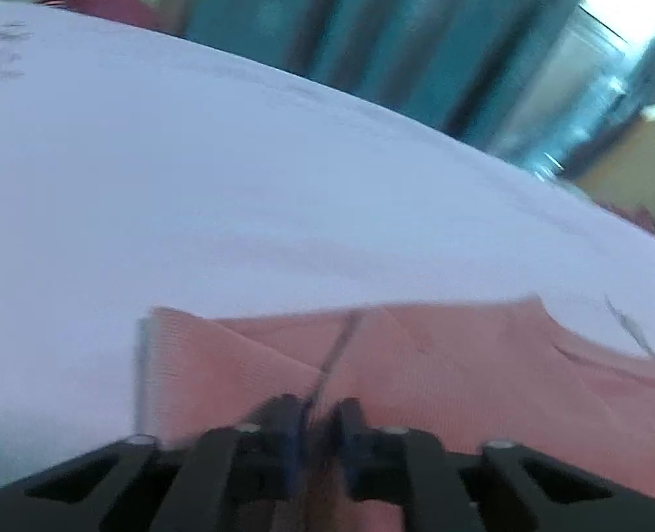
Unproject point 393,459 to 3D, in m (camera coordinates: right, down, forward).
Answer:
(0.014, 0.041, 0.098)

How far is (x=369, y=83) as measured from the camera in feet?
3.668

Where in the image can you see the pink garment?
(459, 373)

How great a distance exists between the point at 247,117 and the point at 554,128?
121.0 centimetres

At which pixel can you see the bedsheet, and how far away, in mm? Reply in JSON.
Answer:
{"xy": [132, 190], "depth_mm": 157}

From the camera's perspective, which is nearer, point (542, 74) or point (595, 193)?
point (542, 74)

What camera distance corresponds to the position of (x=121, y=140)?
0.575 feet

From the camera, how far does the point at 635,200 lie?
130.2cm

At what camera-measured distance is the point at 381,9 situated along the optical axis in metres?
1.004

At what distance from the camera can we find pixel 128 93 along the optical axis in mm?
205

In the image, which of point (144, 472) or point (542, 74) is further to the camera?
point (542, 74)

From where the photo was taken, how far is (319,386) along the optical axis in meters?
0.142

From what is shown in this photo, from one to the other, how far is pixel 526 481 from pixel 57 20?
1.079ft

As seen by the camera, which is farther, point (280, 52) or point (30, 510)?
point (280, 52)

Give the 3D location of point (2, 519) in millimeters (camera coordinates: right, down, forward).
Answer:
(-50, 39, 55)

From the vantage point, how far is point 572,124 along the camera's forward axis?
3.778 feet

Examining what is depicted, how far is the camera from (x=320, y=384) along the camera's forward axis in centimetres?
14.2

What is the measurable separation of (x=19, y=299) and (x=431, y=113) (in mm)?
1151

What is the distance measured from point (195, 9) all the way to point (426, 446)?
1147mm
